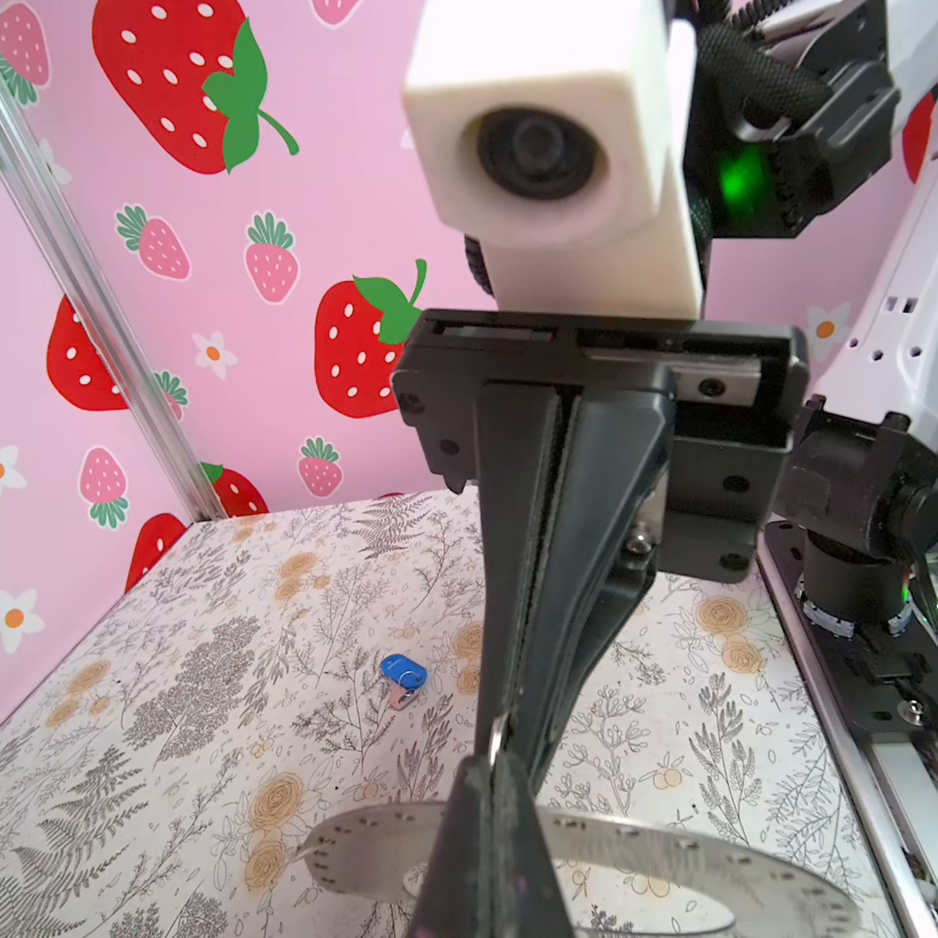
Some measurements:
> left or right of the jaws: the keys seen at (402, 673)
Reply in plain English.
Left, I think.
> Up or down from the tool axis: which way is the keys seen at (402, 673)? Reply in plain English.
You'd move down.
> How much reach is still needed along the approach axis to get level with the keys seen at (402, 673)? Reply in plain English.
Looks like 0.278 m.
